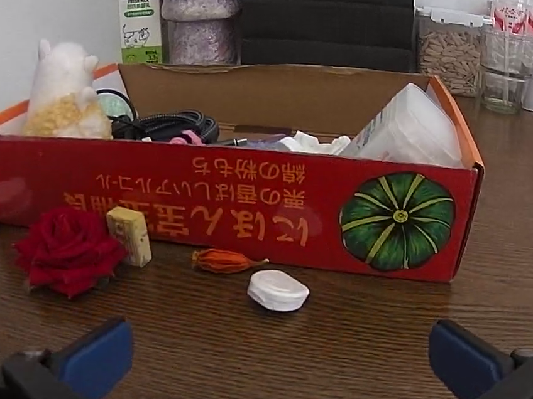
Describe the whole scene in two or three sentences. A red cardboard box with upside-down Japanese text and a green pumpkin picture sits on a dark wooden table, holding a plush toy, a black cable, a white container and other items. In front of it are a red rose, a small yellow block, a dried orange object and a small white object. Containers, a carton and a black chair back are visible behind the box.
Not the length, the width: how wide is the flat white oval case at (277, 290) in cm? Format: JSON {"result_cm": 2.9}
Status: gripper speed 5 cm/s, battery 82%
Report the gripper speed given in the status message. 5 cm/s
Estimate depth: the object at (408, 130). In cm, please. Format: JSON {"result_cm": 24.2}
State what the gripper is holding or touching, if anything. The gripper isn't holding or touching any object.
